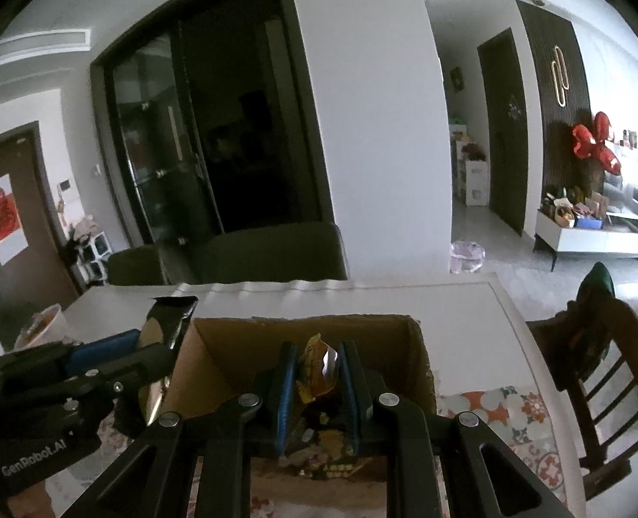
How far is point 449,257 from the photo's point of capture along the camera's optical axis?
1311mm

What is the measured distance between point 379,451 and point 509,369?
351 mm

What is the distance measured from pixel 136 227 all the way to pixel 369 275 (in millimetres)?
1710

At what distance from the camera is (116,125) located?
1309 mm

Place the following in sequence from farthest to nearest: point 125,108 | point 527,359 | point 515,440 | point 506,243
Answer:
point 506,243 > point 125,108 > point 527,359 > point 515,440

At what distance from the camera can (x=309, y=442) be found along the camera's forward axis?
0.243m

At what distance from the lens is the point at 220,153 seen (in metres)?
1.401

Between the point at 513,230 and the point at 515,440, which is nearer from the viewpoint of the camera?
the point at 515,440

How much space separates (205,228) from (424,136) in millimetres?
1382

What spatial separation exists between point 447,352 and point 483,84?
11.254ft

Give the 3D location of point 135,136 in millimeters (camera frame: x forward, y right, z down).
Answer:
(1367, -1245, -869)

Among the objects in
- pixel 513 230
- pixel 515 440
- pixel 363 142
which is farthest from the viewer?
pixel 513 230

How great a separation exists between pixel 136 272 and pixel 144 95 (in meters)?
1.326

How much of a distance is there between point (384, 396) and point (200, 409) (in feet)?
0.842

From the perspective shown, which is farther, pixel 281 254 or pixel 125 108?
pixel 125 108

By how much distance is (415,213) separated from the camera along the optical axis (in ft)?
4.046

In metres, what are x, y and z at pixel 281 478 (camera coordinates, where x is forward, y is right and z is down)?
(0.112, -0.021, 0.124)

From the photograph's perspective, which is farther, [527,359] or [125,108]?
[125,108]

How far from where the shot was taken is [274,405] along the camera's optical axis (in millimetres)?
73

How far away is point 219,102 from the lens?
49.53 inches

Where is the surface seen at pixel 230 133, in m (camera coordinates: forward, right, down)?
(1.346, -0.503, -0.724)

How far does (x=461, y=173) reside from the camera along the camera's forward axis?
296.4cm

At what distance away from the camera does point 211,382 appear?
27.3 cm
